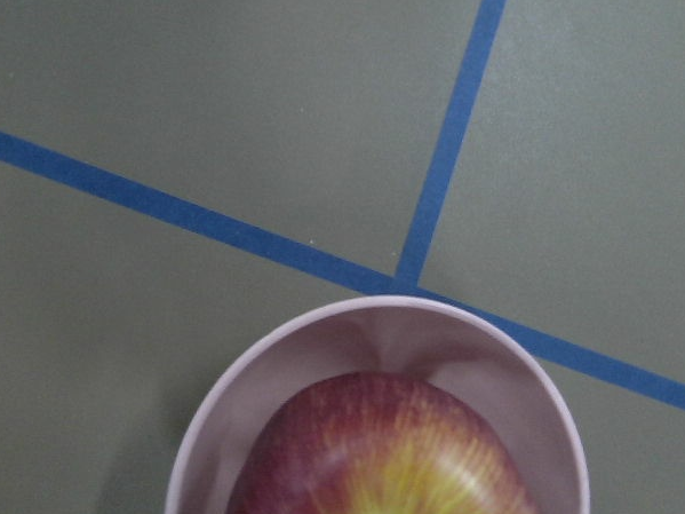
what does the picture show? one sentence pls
A red and yellow apple sits in a pink bowl on a grey surface marked with blue tape lines, with the bowl cut off by the bottom of the frame.
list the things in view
apple, pink bowl, blue tape, grey surface
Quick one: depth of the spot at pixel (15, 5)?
19.5 centimeters
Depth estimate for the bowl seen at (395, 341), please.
18.6 centimeters
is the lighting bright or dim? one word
dim
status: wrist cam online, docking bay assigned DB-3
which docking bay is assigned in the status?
DB-3
